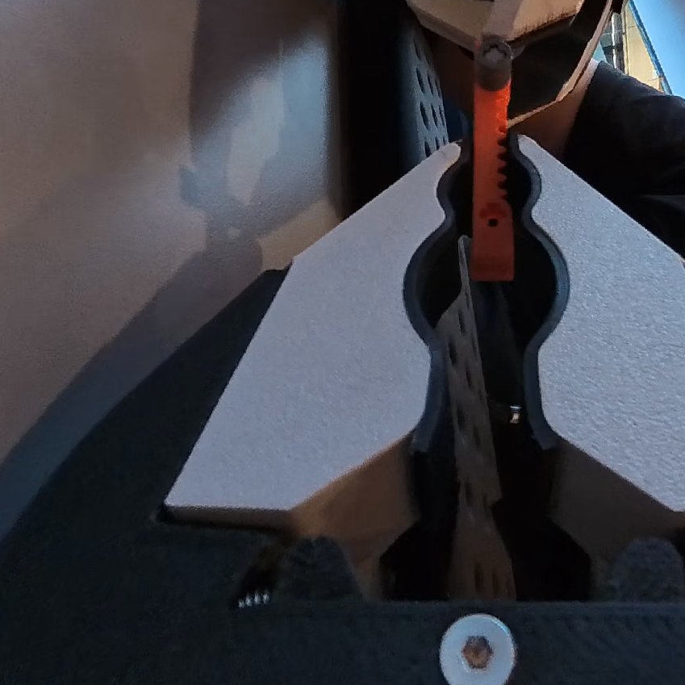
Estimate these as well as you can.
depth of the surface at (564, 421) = 7.3 centimetres
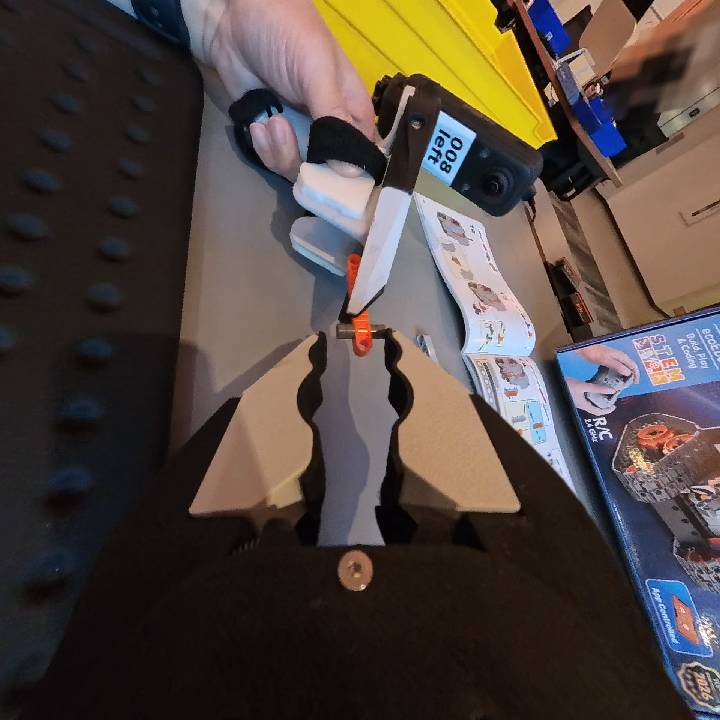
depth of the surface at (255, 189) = 19.6 centimetres
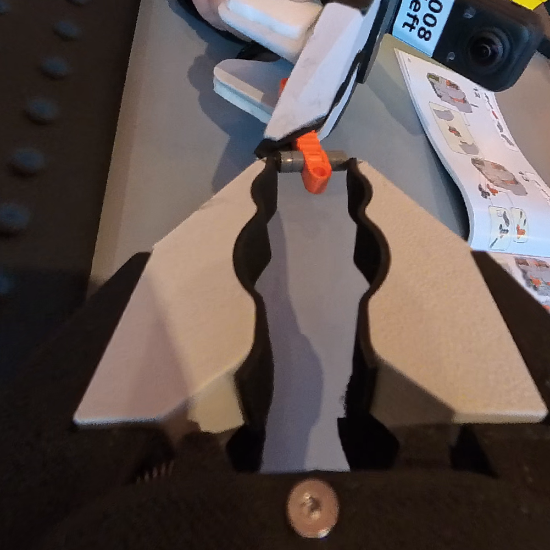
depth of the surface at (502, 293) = 8.2 centimetres
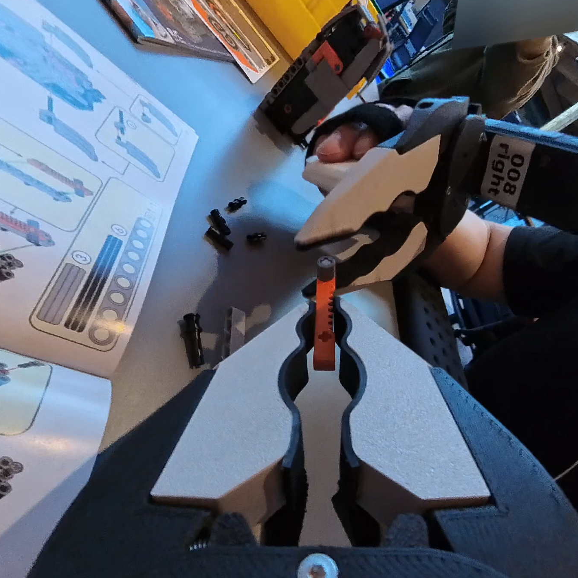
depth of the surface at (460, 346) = 201.8 centimetres
